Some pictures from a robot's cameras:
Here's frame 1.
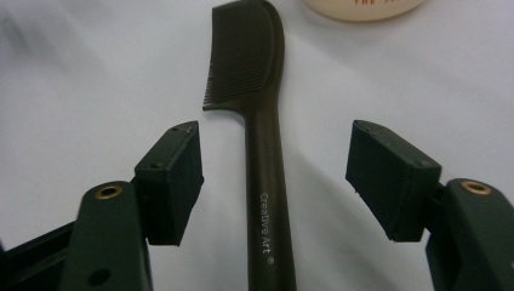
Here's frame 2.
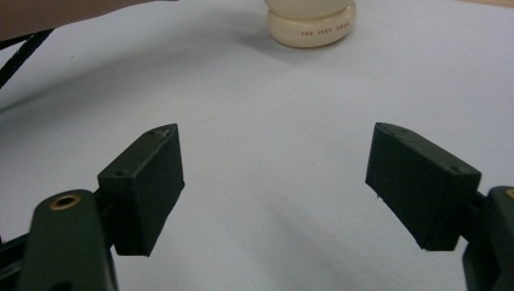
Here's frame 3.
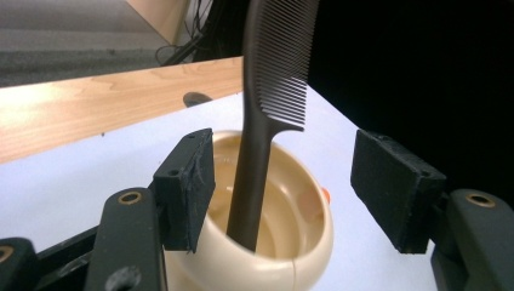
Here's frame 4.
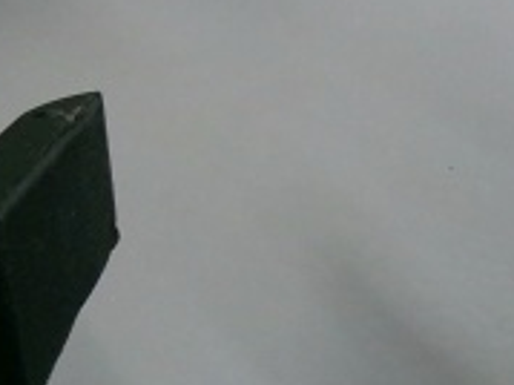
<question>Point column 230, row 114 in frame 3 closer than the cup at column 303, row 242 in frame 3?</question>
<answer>no</answer>
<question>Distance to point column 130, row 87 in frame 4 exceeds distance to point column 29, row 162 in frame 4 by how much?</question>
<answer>about 14.3 cm</answer>
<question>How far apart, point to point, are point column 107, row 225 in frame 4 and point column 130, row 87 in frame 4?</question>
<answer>about 12.8 cm</answer>
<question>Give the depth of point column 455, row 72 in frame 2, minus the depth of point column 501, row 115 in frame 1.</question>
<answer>9.8 cm</answer>
